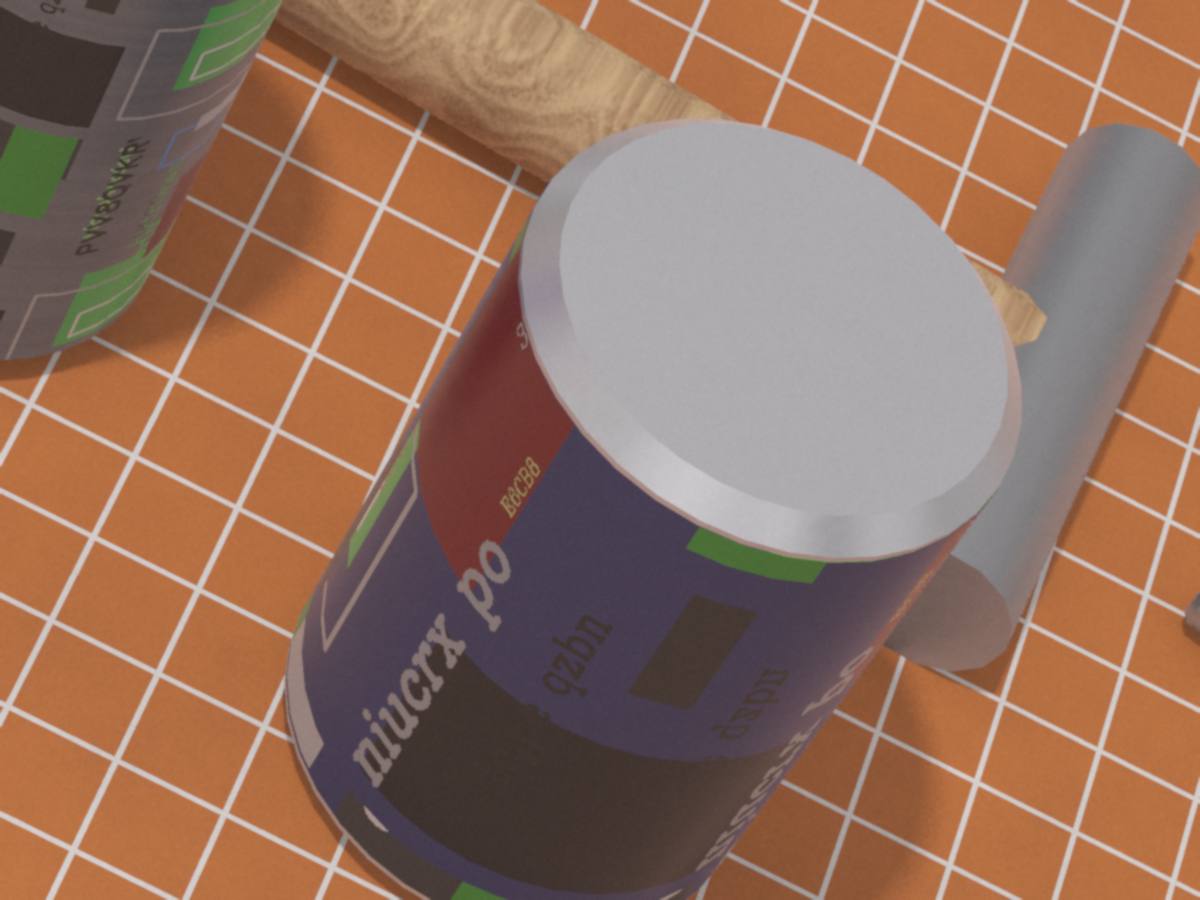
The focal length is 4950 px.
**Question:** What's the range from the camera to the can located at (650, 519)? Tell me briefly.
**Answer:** The can located at (650, 519) sits 654 mm from the camera.

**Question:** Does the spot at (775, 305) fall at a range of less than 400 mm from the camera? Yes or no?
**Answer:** no

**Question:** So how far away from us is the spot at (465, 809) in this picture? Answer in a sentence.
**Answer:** From the lens, the spot at (465, 809) is about 708 mm away.

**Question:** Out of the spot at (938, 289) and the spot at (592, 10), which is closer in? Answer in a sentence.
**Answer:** Between the spot at (938, 289) and the spot at (592, 10), the one more in the foreground is the spot at (938, 289).

